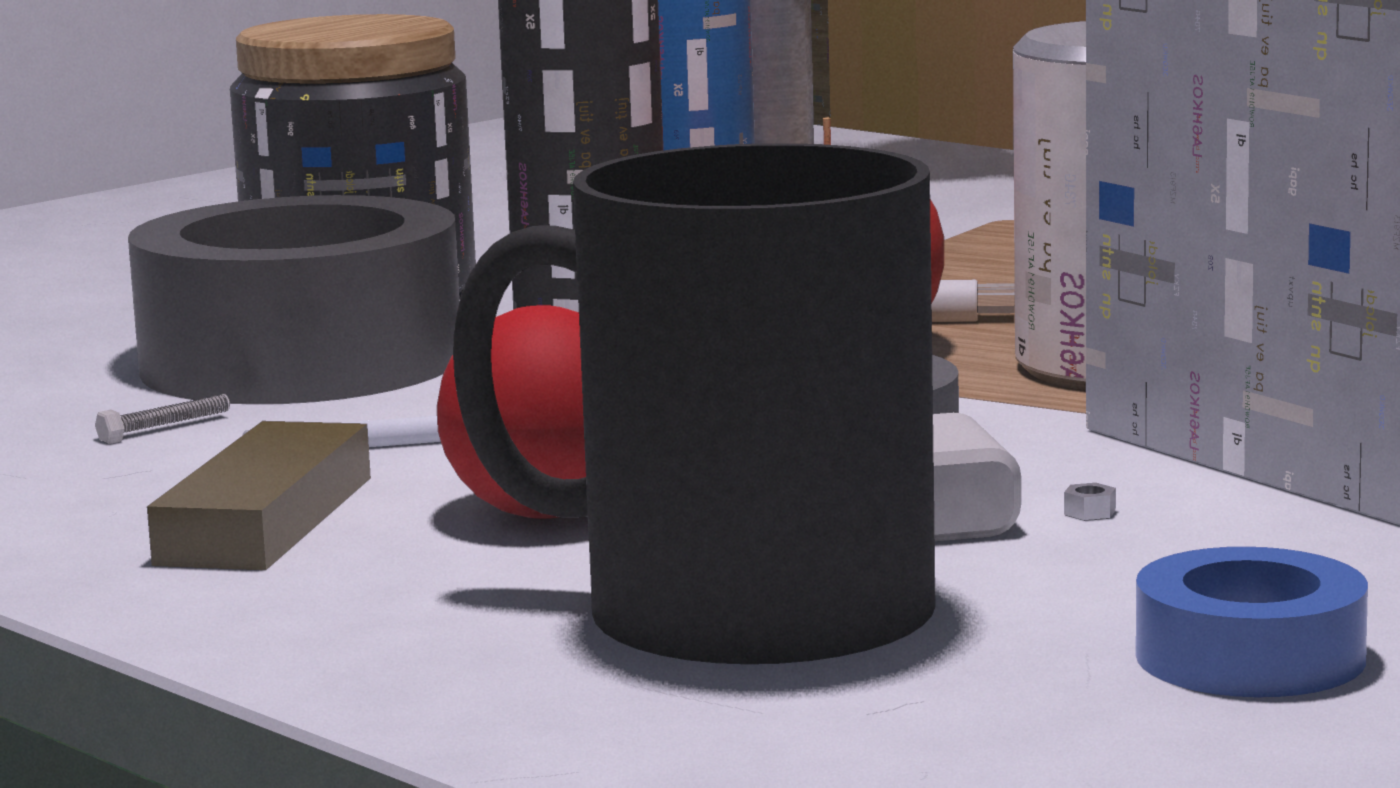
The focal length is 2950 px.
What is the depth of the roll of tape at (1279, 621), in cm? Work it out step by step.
True size ≈ 5.3 cm
Edge pixels: (1136, 621), (1366, 621)
Apparent size = 1366 − 1136 = 230 px
Distance = focal length × true size ÷ apparent size = 2950 × 5.3 ÷ 230 = 68.0 cm
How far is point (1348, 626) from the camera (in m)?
0.677
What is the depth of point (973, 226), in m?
1.203
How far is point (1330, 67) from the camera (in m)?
0.786
